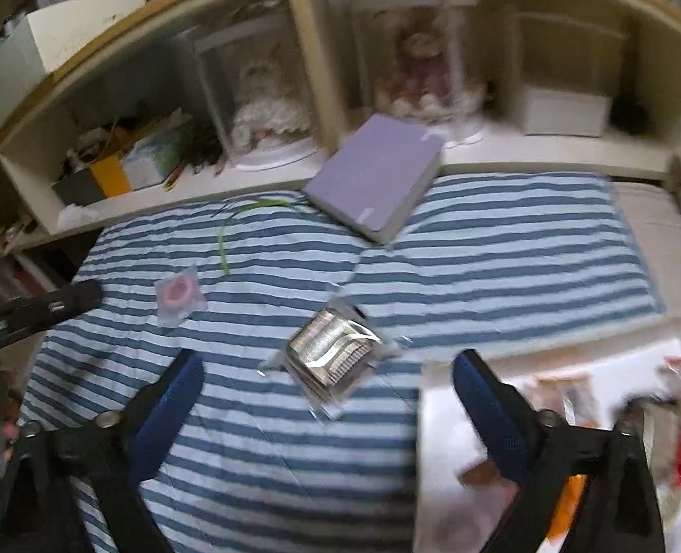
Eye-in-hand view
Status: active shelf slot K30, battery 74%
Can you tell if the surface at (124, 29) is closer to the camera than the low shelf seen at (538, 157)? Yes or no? yes
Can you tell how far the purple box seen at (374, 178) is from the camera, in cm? The estimated depth of the purple box seen at (374, 178) from the camera is 30.2 cm.
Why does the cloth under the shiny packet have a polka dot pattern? The cloth has stripes, not polka dots.
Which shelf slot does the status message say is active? Slot K30
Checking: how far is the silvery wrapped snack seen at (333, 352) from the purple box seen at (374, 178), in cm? The real-world distance between the silvery wrapped snack seen at (333, 352) and the purple box seen at (374, 178) is approximately 17.7 cm.
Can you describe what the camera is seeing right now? A striped blue and white cloth is spread out, with a shiny wrapped item, a small packet holding something pink, and a purple box-like object on it. Behind it is a shelf with dolls in clear cases and some clutter. Dark gripper fingers reach in from the bottom, and a white tray or box with packaged items sits at the lower right.
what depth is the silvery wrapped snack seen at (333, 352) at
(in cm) The estimated depth of the silvery wrapped snack seen at (333, 352) from the camera is 21.9 cm.
